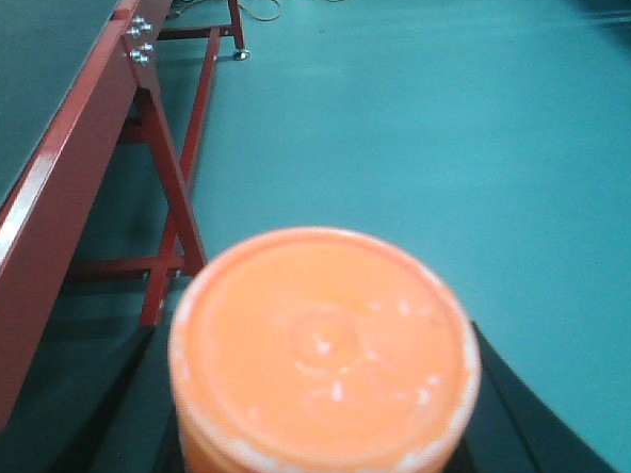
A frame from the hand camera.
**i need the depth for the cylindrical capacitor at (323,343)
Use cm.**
The camera is 9.0 centimetres from the cylindrical capacitor at (323,343).

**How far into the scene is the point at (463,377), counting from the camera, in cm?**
8.7 centimetres or so.

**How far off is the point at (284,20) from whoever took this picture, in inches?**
102.4 inches or so.

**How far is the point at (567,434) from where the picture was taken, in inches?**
Roughly 3.6 inches.

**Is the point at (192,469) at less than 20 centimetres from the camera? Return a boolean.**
True

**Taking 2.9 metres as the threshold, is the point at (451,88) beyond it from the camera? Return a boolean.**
False

